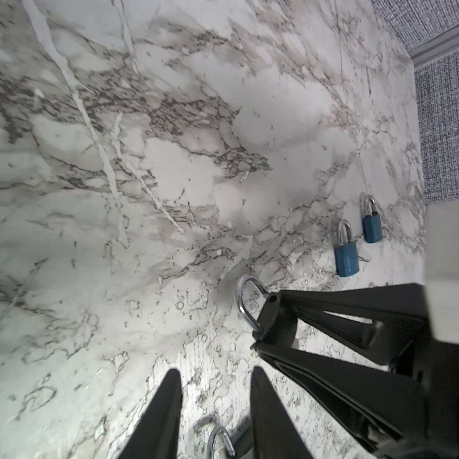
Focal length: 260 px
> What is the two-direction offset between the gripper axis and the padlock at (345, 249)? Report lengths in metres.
To line the gripper up with the padlock at (345, 249) in its own frame, it should move 0.156 metres to the right and 0.061 metres down.
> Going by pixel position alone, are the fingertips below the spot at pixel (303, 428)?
No.
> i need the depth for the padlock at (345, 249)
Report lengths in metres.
The picture puts the padlock at (345, 249) at a depth of 0.302 metres.
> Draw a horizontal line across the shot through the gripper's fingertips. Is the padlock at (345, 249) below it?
No.
